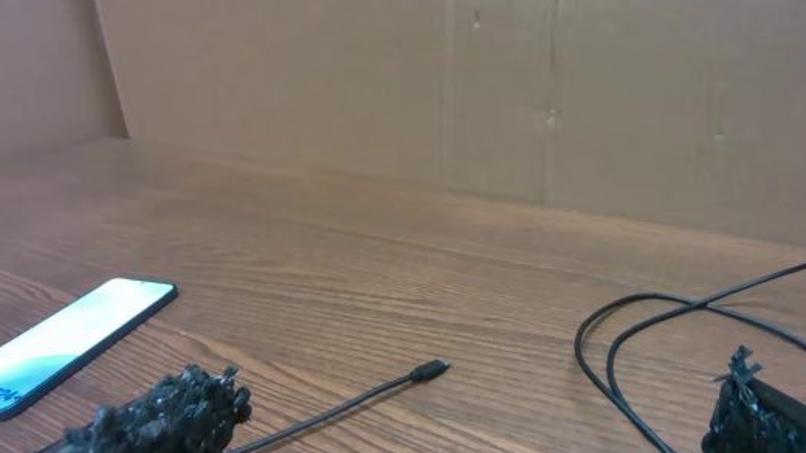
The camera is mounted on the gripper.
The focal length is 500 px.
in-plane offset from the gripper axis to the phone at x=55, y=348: 32.7 cm left, 18.4 cm down.
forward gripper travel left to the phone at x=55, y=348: 23.3 cm.
